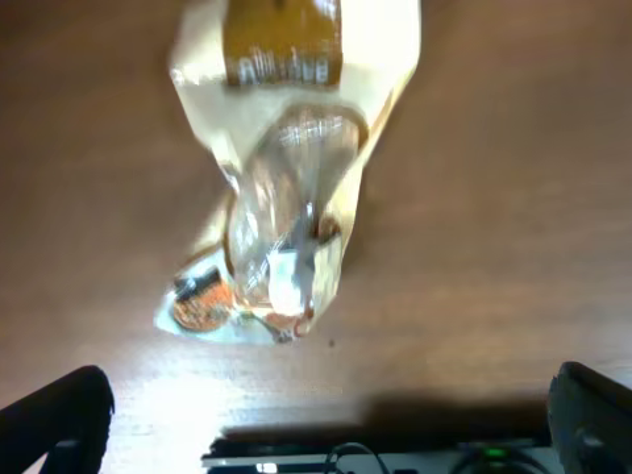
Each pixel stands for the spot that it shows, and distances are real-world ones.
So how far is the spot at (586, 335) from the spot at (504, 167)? 11.7 cm
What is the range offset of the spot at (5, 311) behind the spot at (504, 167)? 10.3 cm
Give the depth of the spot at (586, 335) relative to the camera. 25.6 cm
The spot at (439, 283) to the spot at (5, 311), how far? 34.1 cm
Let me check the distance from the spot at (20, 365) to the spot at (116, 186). 17.7 cm
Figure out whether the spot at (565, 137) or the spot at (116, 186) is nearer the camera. the spot at (565, 137)
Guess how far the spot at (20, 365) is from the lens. 36.2 cm
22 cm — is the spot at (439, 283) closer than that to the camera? nope
